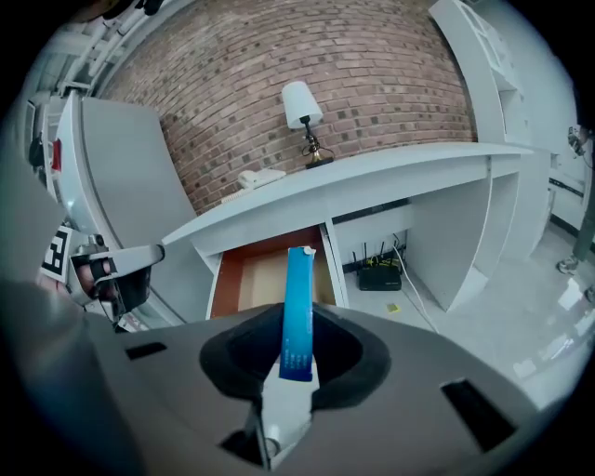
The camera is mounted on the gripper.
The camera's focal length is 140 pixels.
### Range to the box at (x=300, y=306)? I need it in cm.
about 9.6 cm

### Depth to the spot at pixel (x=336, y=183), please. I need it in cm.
about 22.9 cm

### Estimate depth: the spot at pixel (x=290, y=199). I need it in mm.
about 242 mm

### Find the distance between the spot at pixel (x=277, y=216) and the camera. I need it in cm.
about 25.7 cm

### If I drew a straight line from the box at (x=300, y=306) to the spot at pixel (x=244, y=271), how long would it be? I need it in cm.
about 38.2 cm

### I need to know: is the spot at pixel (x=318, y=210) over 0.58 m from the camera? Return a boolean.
false

